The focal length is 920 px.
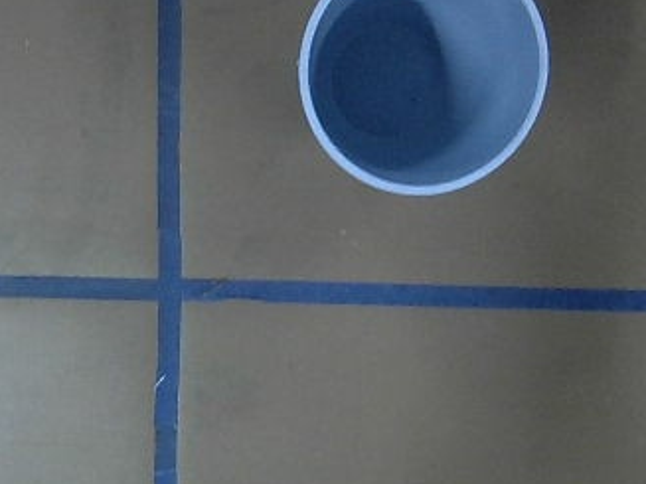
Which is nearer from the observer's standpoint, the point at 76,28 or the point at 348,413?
the point at 76,28

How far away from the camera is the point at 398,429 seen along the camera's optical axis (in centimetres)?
41.7

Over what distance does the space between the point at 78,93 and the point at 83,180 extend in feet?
0.123

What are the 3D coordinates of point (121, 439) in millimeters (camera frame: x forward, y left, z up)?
(412, 92, -90)

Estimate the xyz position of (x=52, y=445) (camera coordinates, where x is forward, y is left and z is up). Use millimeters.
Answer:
(411, 123, -93)

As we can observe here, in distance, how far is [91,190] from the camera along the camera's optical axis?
397mm

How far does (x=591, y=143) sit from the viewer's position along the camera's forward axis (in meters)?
0.405

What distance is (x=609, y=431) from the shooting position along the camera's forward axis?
42.2cm

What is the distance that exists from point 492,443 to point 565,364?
48 millimetres

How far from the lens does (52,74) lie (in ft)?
1.277

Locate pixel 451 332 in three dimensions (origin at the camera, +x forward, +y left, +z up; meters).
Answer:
(0.413, -0.057, -0.041)

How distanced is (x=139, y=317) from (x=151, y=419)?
4.8cm

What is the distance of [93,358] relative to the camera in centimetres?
40.6

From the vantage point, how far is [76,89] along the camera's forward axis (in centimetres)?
39.1

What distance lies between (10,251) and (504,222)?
21.7cm

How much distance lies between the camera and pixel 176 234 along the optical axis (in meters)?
0.401

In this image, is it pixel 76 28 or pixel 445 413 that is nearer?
pixel 76 28

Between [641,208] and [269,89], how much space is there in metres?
0.170

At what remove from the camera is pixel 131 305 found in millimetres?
404

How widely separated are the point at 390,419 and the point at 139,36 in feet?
0.662
